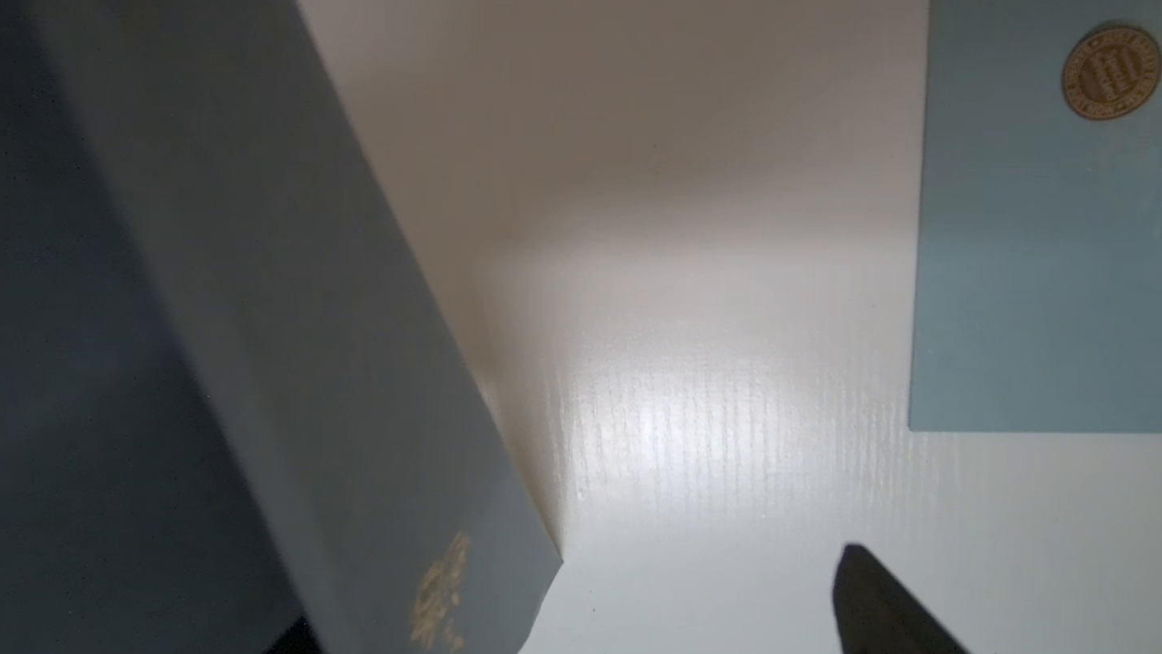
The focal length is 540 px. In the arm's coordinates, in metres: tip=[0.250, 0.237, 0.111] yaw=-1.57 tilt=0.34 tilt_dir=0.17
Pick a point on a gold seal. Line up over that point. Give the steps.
Gold seal: at (1114, 64)
Where the gripper would land: (628, 381)
Offset right in the image ≈ 0.154 m
Offset up in the image ≈ 0.103 m
Image right, in the arm's axes = (cos(yaw), sin(yaw)) = (cos(-1.57), sin(-1.57)) = (0.001, -1.000)
Image up, in the arm's axes = (-sin(yaw), cos(yaw)) = (1.000, 0.001)
Move = offset right × image right + offset up × image up = 0.154 × (0.001, -1.000) + 0.103 × (1.000, 0.001) = (0.103, -0.154) m
Goal = tip + move = (0.250, 0.237) + (0.103, -0.154) = (0.353, 0.083) m
Distance to move = √(0.103² + (-0.154)²) = 0.185 m
Lined up already (within 0.02 m)? 0.185 ≥ 0.02, so no
